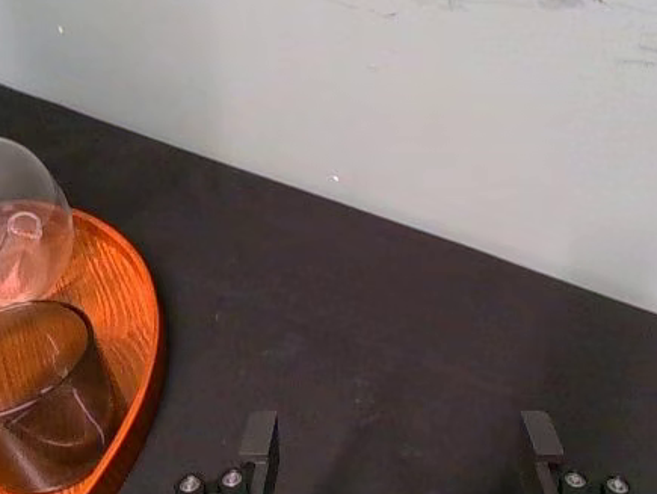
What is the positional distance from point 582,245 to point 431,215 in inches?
4.11

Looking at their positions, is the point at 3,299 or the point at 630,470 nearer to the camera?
the point at 630,470

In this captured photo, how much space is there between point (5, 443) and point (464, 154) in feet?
0.936

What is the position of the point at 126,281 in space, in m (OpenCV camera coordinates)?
(-0.128, 0.022, 0.389)

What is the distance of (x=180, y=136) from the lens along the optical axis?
0.531 metres

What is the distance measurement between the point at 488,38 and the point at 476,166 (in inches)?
3.20

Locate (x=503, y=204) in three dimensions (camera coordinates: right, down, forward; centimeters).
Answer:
(11.3, -2.7, 37.6)

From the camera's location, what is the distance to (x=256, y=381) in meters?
0.324

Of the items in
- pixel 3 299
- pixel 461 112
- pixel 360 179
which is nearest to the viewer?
pixel 3 299

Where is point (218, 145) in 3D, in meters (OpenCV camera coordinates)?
(-0.091, -0.085, 0.508)

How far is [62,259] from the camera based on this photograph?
0.364 metres

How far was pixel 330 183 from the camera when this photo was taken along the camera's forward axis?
0.455 metres

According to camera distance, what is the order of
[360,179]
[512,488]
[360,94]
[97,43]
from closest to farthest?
[512,488]
[360,94]
[360,179]
[97,43]

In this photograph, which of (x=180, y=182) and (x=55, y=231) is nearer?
(x=55, y=231)

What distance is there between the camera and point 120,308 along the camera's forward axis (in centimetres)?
36.9

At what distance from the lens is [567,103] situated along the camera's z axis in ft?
1.044

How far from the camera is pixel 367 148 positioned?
41.6cm

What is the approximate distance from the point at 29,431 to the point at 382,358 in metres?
0.172

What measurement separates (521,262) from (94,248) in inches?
11.39

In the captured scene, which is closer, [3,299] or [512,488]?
[512,488]

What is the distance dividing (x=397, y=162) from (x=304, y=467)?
213mm

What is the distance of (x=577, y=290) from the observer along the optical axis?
0.365m

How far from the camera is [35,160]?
379mm
